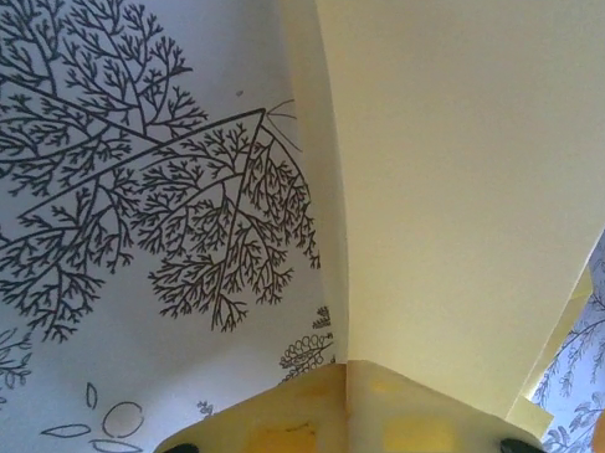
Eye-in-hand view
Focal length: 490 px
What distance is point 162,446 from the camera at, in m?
0.067 m
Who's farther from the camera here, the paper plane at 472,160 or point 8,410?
the paper plane at 472,160
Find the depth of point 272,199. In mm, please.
109 mm
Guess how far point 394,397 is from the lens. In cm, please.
7.6 cm
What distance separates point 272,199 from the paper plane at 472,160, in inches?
2.0 in
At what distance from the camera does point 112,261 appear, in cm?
9.1 cm
